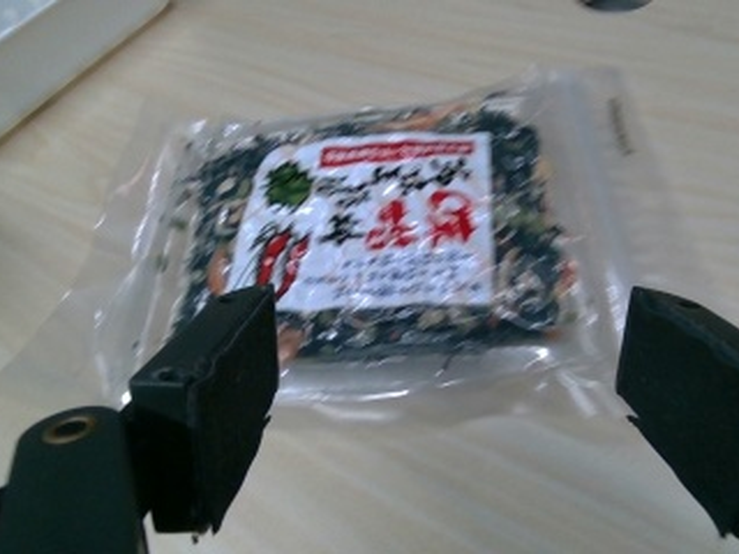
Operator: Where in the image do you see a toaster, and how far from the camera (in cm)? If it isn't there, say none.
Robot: none
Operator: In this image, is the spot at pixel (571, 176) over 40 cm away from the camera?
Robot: No.
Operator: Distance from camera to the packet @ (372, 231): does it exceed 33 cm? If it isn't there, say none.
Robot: No.
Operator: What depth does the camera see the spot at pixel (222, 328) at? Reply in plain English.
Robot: Its depth is about 8.1 cm.
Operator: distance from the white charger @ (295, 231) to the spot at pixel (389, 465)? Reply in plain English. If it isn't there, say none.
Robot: none
